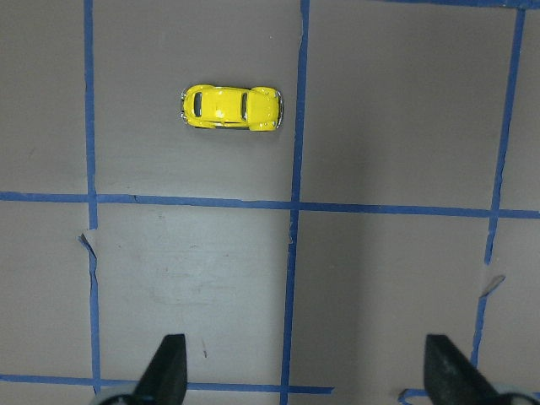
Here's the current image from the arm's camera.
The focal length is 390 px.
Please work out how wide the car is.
4.3 centimetres
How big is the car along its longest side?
11.4 centimetres, roughly.
